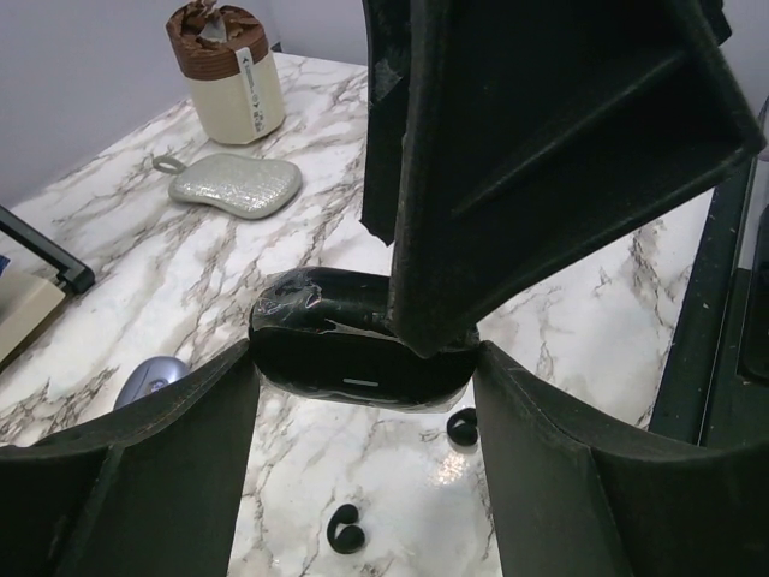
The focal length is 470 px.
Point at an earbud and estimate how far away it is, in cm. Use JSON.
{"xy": [351, 540], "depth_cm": 27.1}
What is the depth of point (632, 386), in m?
0.325
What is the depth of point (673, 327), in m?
0.353
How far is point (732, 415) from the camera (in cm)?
30.6
